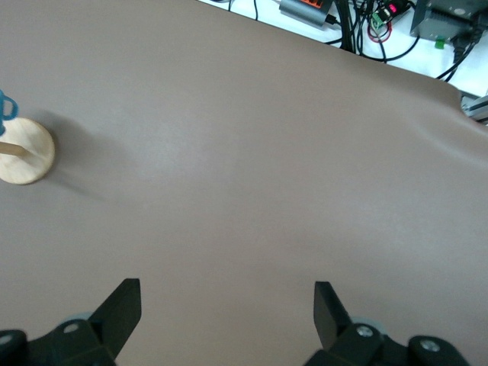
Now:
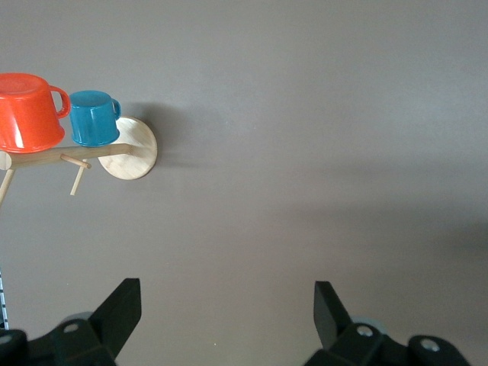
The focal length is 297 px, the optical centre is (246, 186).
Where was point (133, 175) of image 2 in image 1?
[14, 180]
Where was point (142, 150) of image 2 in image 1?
[34, 158]
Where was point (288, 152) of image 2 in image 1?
[177, 210]
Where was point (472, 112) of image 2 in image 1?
[353, 230]
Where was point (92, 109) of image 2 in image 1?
out of view
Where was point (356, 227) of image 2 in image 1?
[220, 307]
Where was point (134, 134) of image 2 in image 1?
[33, 140]
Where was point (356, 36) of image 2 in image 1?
[271, 127]
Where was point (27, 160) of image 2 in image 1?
out of view
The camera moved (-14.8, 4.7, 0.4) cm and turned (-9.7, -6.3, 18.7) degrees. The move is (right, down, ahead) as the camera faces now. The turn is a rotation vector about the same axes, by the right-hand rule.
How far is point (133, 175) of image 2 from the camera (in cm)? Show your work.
In image 1: (14, 180)
Lens distortion: small
Corrected for the turn = (14, 180) rotated by (9.7, 6.3, -18.7) degrees = (64, 197)
Parallax in x = 64 - 133 = -69 px
Pixels from centre = 64 - 246 = -182 px
Depth = (focal length * move right - pixels from centre * move ahead) / parallax = (297 * (-14.8) - (-182) * 0.4) / (-69) = (-4395.6 - (-72.8)) / (-69) = -4322.8 / (-69) = 62.6 cm
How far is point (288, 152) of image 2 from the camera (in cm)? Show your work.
In image 1: (177, 210)
Lens distortion: small
Corrected for the turn = (177, 210) rotated by (9.7, 6.3, -18.7) degrees = (213, 176)
Parallax in x = 213 - 288 = -75 px
Pixels from centre = 213 - 246 = -33 px
Depth = (focal length * move right - pixels from centre * move ahead) / parallax = (297 * (-14.8) - (-33) * 0.4) / (-75) = (-4395.6 - (-13.2)) / (-75) = -4382.4 / (-75) = 58.4 cm
